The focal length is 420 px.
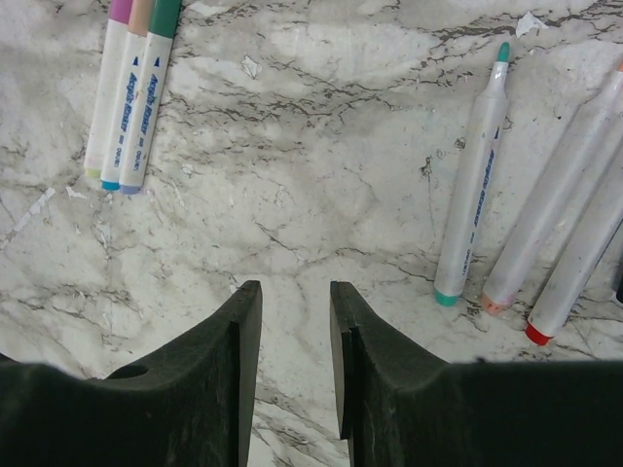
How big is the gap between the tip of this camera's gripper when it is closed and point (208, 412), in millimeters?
80

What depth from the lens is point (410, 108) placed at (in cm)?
18.5

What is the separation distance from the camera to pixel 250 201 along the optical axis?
23.0 centimetres

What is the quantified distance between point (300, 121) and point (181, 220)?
98mm

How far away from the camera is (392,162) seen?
195 mm

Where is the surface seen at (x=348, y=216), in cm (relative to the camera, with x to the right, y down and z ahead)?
(1.8, -0.8, 21.1)

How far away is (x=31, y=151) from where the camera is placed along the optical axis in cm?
28.6

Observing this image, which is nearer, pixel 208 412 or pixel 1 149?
pixel 208 412

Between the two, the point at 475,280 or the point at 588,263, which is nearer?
the point at 588,263

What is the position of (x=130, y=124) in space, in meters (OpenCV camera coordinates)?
(-0.100, -0.061, 0.234)

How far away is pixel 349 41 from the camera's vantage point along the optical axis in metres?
0.188

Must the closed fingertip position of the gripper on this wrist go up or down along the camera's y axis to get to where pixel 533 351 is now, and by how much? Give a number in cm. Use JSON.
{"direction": "down", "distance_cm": 3.6}

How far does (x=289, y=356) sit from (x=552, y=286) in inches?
5.72

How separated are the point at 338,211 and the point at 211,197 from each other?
75mm

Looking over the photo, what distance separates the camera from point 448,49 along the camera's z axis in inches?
6.82

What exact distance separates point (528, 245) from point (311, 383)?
144 millimetres

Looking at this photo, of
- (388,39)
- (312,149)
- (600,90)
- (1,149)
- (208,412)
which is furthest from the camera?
(1,149)

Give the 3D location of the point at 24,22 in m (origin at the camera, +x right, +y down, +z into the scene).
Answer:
(-0.175, -0.129, 0.258)

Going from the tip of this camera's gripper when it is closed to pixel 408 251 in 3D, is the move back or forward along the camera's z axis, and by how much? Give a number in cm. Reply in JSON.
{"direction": "forward", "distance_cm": 5.4}

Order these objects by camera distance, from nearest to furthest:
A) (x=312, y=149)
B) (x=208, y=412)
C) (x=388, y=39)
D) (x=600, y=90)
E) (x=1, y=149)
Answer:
(x=208, y=412)
(x=600, y=90)
(x=388, y=39)
(x=312, y=149)
(x=1, y=149)

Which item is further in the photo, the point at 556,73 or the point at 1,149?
the point at 1,149

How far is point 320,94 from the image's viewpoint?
199mm

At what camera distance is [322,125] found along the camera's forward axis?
0.665 feet

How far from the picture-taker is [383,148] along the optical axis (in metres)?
0.195

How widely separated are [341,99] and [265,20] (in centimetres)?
5.3

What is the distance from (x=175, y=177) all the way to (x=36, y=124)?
0.115m

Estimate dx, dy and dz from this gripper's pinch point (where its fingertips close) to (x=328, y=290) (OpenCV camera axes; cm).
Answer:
(1.4, 1.1, 7.7)
